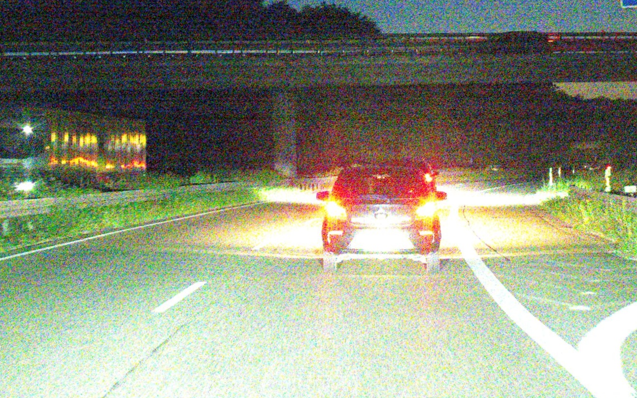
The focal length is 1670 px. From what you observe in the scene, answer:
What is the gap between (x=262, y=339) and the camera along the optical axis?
14157 mm

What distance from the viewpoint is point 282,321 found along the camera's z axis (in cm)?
1572

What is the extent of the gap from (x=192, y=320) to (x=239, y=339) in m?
1.53

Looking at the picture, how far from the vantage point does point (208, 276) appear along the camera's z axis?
2160 centimetres

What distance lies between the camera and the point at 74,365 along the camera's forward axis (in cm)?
1220

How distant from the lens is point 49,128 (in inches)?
2539

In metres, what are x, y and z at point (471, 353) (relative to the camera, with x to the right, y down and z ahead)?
(1.20, 1.20, 13.10)

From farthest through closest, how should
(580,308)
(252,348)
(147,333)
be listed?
(580,308) > (147,333) > (252,348)

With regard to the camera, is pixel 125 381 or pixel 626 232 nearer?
pixel 125 381

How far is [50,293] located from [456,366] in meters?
7.51

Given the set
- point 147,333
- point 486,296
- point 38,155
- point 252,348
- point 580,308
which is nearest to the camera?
point 252,348

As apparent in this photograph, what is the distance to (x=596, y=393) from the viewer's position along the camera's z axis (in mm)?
10996

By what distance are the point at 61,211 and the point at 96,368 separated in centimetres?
2218

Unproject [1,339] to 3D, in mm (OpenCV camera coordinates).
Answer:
(-2637, 1165, 13987)

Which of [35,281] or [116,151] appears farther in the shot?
[116,151]

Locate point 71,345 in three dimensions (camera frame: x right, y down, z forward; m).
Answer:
(-2.00, 1.18, 13.57)

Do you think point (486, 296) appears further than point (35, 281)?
No

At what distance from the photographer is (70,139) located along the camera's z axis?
6640 centimetres

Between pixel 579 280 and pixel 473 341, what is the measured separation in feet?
25.1

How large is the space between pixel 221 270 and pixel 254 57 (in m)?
55.8

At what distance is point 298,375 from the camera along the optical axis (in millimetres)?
11742

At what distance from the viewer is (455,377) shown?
11.9 metres

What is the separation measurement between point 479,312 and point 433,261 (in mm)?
5189
